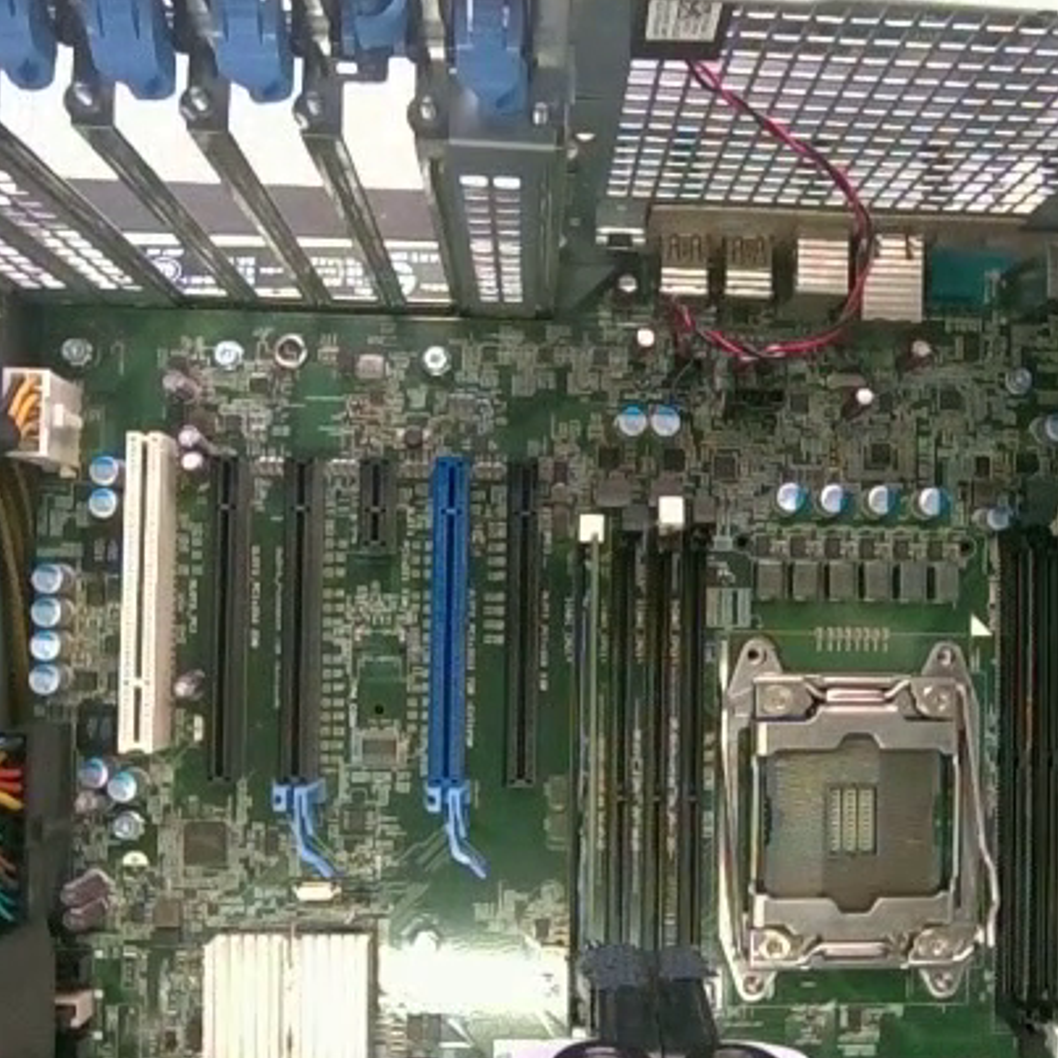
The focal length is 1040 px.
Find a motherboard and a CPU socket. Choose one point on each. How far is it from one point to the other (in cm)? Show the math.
Motherboard: pixel (494, 649), depth ~ 29.4 cm
CPU socket: pixel (854, 859), depth ~ 29.6 cm
Gap in the image plane ~ 11.9 cm
Depth gap = 29.6 - 29.4 = 0.2 cm
Distance = sqrt(gap in the image plane**2 + depth gap**2) = sqrt(11.9**2 + 0.2**2) = 11.9 cm
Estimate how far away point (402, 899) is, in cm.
29.0
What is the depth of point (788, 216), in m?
0.269
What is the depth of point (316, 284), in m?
0.274
